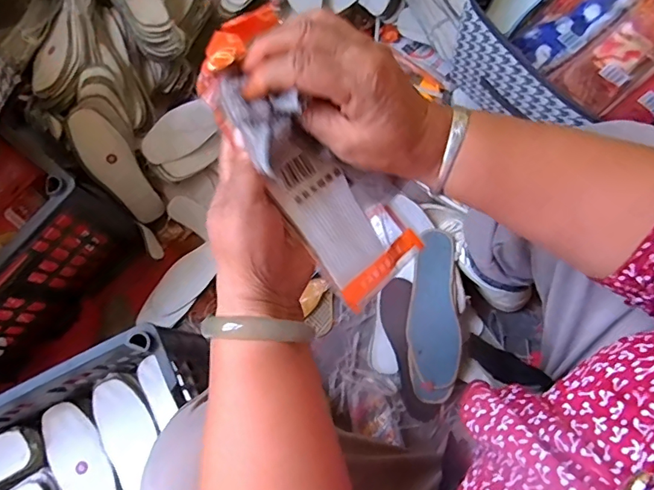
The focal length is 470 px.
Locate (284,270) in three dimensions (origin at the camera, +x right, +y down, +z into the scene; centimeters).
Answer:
(-2.7, 1.7, 30.3)

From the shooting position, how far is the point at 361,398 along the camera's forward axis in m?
0.757

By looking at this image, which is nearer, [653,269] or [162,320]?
[653,269]

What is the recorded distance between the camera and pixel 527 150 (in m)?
0.297

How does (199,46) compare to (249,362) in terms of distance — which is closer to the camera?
(249,362)

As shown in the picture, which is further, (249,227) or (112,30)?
(112,30)

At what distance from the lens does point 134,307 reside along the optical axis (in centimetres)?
81.9

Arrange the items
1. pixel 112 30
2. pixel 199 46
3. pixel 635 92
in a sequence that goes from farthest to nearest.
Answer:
1. pixel 199 46
2. pixel 112 30
3. pixel 635 92

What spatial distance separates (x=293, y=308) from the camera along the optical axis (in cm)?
31.8

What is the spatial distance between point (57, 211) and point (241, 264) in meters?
0.474

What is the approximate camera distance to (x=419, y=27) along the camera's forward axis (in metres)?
0.785

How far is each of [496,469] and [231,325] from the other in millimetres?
183

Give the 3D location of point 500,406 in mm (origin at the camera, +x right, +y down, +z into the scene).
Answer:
(111, 103, 298)

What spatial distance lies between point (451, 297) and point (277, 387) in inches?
21.10

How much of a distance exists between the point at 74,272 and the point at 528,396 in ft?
2.277

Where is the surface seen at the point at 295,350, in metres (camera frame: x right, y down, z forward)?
(-0.020, 0.068, 0.301)

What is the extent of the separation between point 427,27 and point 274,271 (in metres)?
0.653

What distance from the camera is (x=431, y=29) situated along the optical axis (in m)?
0.785

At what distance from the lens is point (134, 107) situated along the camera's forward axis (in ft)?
2.487

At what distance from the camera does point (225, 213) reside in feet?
0.943

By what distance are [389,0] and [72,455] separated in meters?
0.840

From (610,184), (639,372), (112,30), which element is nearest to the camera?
(639,372)

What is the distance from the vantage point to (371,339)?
0.804 meters
